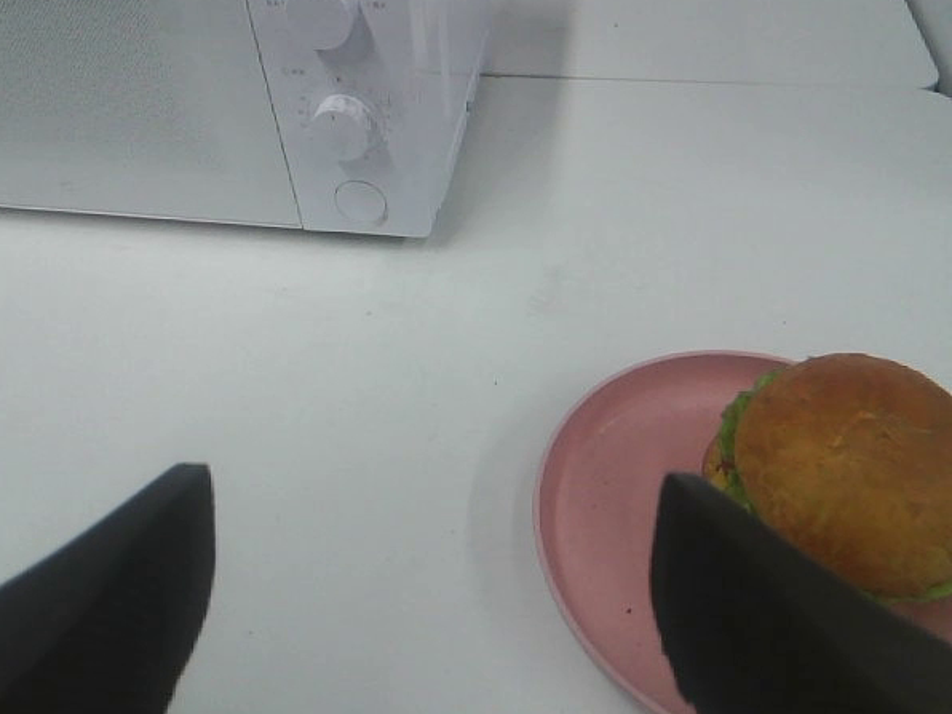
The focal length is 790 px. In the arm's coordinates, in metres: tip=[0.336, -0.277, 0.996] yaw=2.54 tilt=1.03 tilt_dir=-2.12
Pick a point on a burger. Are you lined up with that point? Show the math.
Burger: pixel (848, 472)
Spot straight below the gripper: below the image
Error right in the image: about 0.149 m
Error up in the image: about 0.096 m
Image right, in the arm's axes = (cos(yaw), sin(yaw)) = (cos(2.54), sin(2.54)) = (-0.824, 0.566)
Image up, in the arm's axes = (-sin(yaw), cos(yaw)) = (-0.566, -0.824)
Move = error right * image right + error up * image up = 0.149 * (-0.824, 0.566) + 0.096 * (-0.566, -0.824) = (-0.177, 0.005) m
Goal = tip + move = (0.336, -0.277) + (-0.177, 0.005) = (0.159, -0.272) m
Length of the move = sqrt((-0.177)^2 + 0.005^2) = 0.177 m
Lined up (within 0.02 m)? 0.177 >= 0.02, so no
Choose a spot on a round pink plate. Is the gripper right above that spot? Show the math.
Round pink plate: pixel (617, 508)
Spot straight below the gripper: below the image
Error right in the image: about 0.072 m
Error up in the image: about 0.125 m
Image right, in the arm's axes = (cos(yaw), sin(yaw)) = (cos(2.54), sin(2.54)) = (-0.824, 0.566)
Image up, in the arm's axes = (-sin(yaw), cos(yaw)) = (-0.566, -0.824)
Move = error right * image right + error up * image up = 0.072 * (-0.824, 0.566) + 0.125 * (-0.566, -0.824) = (-0.130, -0.062) m
Goal = tip + move = (0.336, -0.277) + (-0.130, -0.062) = (0.206, -0.339) m
Length of the move = sqrt((-0.130)^2 + (-0.062)^2) = 0.144 m
Lined up (within 0.02 m)? 0.144 >= 0.02, so no
